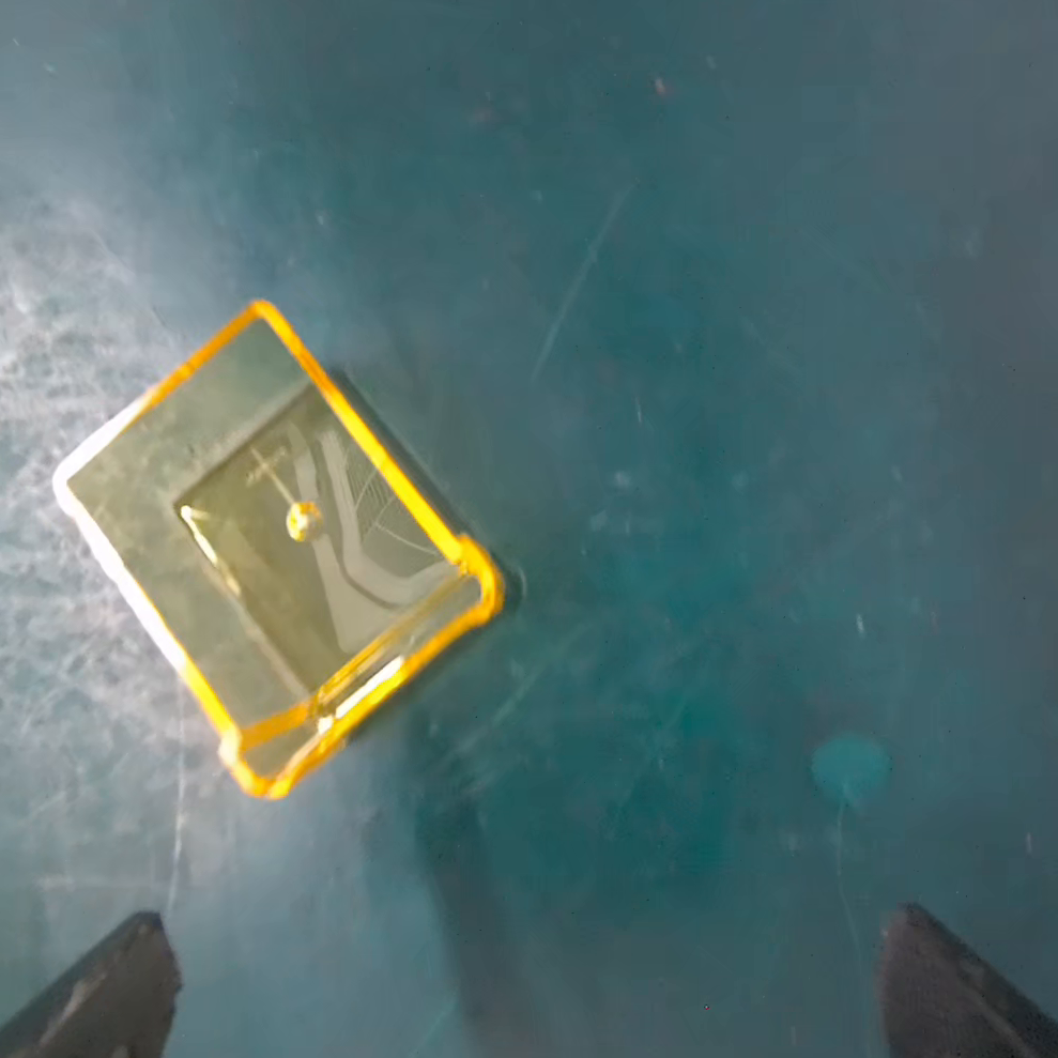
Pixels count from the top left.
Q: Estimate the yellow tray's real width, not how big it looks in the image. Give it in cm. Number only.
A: 7.5
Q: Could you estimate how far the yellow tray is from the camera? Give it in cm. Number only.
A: 14.4
